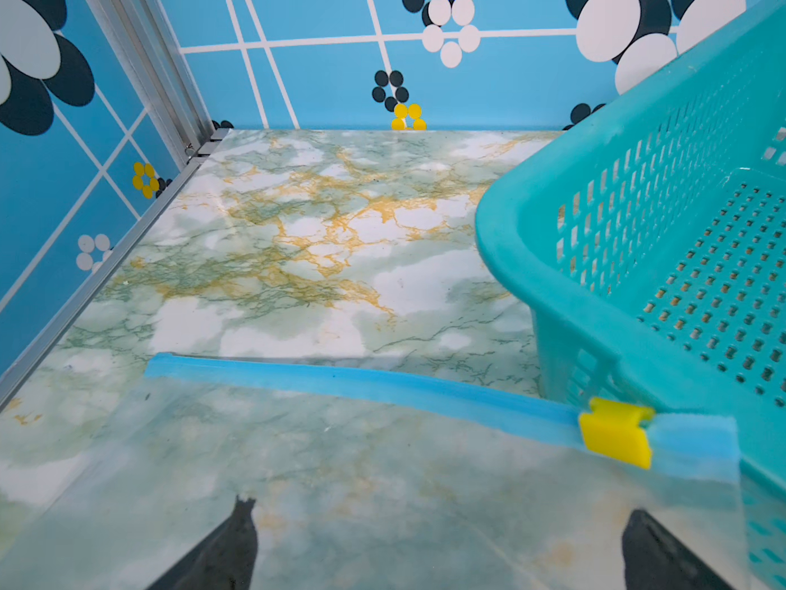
Tell me the up/down offset of the basket located at column 719, row 242 relative to the end effector's line of sight in the wrist image.
Up 12mm
I need to line up with the basket located at column 719, row 242. How far sideways?
Options: left 203mm | right 203mm
right 203mm
Would the hand remain short of the basket located at column 719, row 242 following a 500mm forward move along its axis?
Options: Yes | No
No
